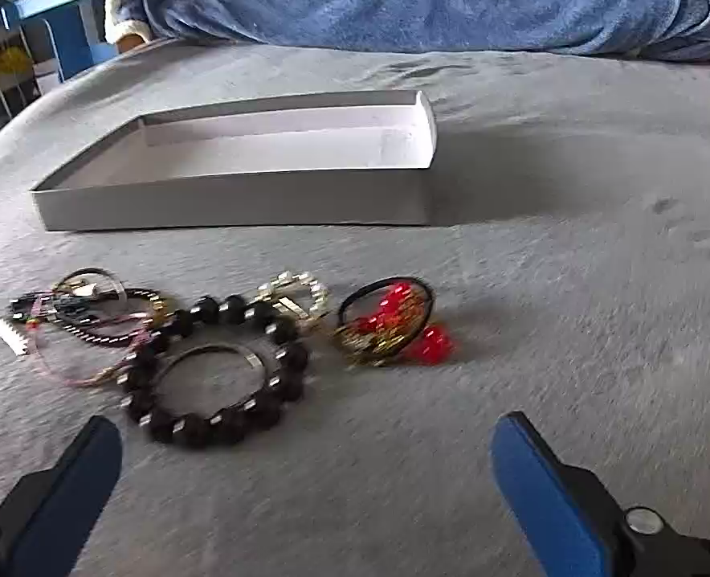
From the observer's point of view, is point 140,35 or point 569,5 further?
point 140,35

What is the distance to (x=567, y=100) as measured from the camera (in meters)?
0.513

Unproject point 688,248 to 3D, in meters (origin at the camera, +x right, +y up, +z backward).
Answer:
(0.213, 0.025, -0.261)

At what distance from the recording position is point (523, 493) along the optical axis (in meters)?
0.096

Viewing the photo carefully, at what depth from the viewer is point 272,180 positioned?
28.6cm

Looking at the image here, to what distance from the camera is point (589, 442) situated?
16.6cm

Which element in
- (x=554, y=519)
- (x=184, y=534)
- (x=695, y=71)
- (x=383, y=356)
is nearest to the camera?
(x=554, y=519)

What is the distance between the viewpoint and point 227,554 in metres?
0.139

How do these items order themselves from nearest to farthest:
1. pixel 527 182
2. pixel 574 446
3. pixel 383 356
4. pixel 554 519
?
1. pixel 554 519
2. pixel 574 446
3. pixel 383 356
4. pixel 527 182

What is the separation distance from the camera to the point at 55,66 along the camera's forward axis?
163.7 centimetres

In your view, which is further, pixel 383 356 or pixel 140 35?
pixel 140 35

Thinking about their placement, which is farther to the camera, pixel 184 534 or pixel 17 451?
pixel 17 451

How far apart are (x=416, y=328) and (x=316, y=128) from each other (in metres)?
0.299

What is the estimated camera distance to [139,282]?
27.2 centimetres

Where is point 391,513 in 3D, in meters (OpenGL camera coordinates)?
(0.013, -0.074, -0.151)

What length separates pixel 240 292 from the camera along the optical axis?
0.256 m

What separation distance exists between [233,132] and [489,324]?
1.119 ft

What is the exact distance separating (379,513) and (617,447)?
9.3 cm

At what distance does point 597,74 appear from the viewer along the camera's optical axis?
62.6 cm

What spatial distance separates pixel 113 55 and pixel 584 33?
1.698 m

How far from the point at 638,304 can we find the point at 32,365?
31.5 cm

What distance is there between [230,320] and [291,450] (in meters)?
0.079

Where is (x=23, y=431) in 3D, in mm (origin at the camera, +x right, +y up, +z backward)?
(-147, -65, -179)
